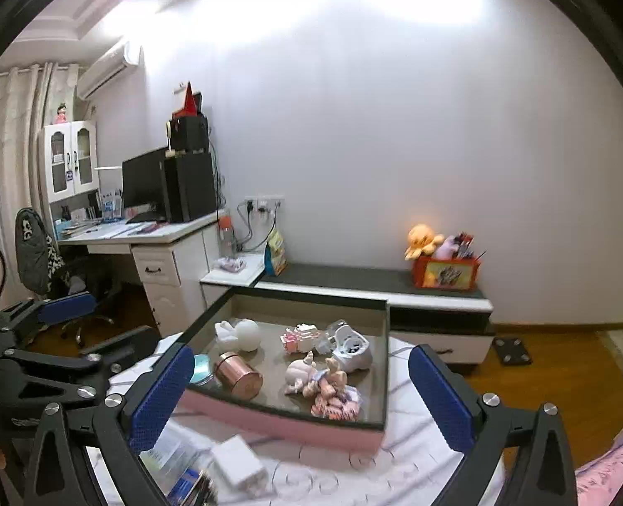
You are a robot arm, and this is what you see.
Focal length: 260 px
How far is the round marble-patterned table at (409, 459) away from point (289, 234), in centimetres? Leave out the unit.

131.7

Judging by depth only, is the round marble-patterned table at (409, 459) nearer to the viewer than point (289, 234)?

Yep

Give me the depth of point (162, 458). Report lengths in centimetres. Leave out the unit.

15.4

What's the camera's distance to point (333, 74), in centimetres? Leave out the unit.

109.2

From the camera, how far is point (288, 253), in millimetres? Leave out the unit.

1481

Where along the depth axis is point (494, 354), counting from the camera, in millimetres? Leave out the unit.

1135

